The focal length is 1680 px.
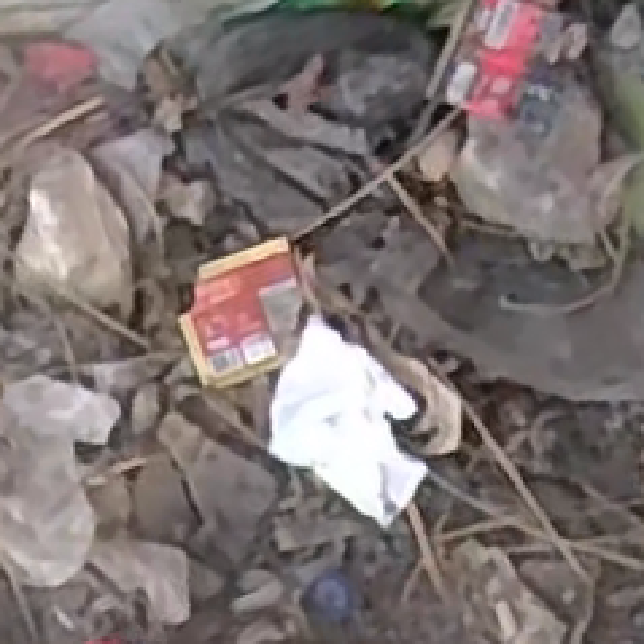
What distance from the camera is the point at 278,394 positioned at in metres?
1.127

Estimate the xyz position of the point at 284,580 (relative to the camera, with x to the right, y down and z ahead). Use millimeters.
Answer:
(-25, 169, 1095)

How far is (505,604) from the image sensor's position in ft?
3.575

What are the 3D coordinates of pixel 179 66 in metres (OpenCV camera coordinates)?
(-0.099, -0.177, 1.154)

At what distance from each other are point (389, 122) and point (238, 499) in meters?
0.275

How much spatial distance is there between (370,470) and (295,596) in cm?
9.5

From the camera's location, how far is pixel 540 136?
3.704 ft

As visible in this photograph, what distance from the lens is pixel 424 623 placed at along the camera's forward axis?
109.4 cm

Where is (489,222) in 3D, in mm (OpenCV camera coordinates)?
(114, -68, 1149)

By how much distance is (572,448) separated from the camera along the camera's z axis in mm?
1138

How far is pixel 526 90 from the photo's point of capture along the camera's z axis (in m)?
1.134

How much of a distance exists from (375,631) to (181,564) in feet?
0.458

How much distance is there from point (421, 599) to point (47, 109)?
0.418 metres

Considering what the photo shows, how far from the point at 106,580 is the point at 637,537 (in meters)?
0.349

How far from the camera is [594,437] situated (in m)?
1.145

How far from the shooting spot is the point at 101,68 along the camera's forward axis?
115.6 cm

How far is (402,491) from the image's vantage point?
42.83 inches

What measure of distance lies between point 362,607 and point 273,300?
0.211 metres
